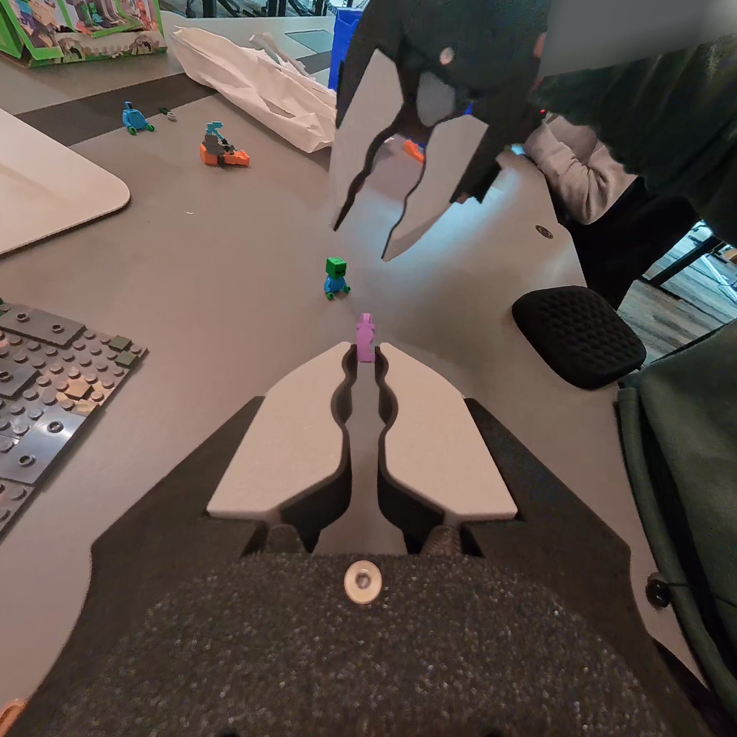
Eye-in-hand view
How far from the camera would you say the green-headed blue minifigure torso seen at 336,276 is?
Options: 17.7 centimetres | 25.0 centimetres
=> 25.0 centimetres
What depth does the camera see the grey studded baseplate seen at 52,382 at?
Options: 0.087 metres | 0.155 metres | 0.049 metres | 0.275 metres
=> 0.155 metres
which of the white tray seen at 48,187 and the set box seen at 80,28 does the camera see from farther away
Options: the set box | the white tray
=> the set box
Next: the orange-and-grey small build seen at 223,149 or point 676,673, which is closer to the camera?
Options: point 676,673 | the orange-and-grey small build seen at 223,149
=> point 676,673
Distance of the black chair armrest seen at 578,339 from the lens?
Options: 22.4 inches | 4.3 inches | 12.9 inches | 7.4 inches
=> 12.9 inches
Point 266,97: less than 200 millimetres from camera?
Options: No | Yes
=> No
